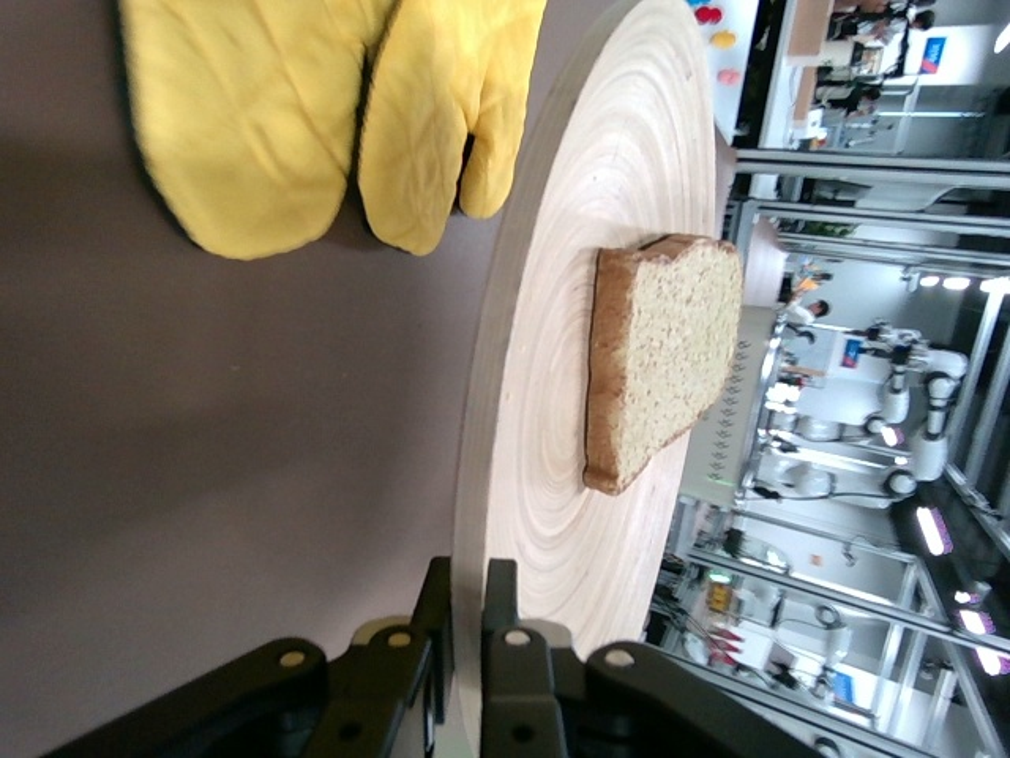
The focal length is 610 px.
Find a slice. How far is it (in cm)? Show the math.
Pixel: (668, 296)
Endpoints: (654, 456), (672, 235)
Size in pixels = sqrt((672 - 654)**2 + (456 - 235)**2) = 222 px
True size ~ 10.0 cm
Distance = focal length * true size / size in pixels = 610 * 10.0 / 222 = 27.5 cm
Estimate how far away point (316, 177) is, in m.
0.241
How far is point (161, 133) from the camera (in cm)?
18.4
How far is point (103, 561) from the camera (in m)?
0.211
